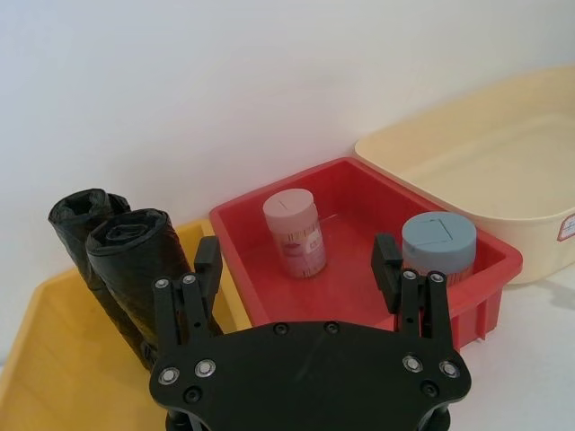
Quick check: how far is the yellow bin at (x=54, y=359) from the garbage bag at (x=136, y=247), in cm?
Roughly 23.0 centimetres

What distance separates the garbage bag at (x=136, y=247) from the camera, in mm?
Roughly 184 millimetres

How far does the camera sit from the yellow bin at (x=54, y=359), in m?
Roughly 0.326 metres

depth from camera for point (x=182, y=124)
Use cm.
Roughly 35.7 centimetres

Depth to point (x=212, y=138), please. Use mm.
Roughly 376 millimetres

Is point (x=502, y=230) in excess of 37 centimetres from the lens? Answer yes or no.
No

